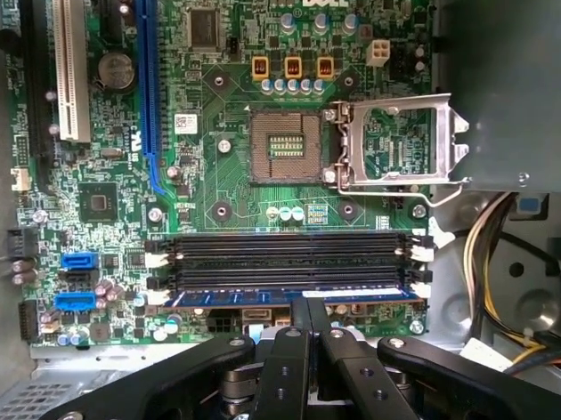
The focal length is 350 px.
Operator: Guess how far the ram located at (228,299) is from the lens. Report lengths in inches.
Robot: I'd estimate 7.7 inches.
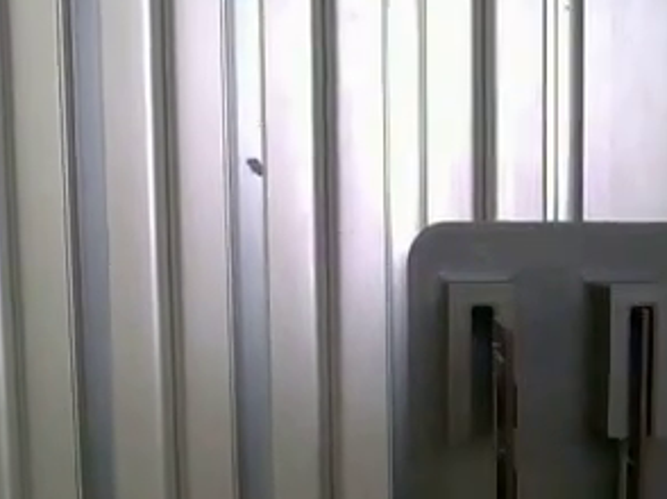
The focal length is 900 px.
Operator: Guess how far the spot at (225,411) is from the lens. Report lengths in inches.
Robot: I'd estimate 9.0 inches.
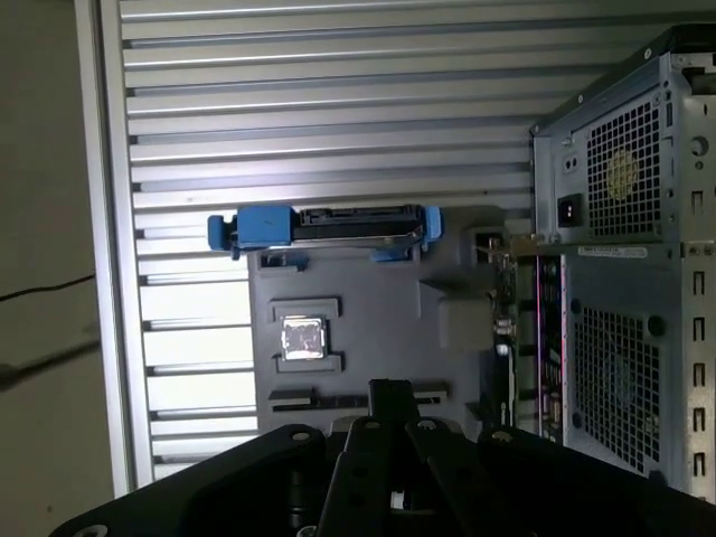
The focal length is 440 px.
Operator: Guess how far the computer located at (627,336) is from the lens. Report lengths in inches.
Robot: I'd estimate 9.9 inches.
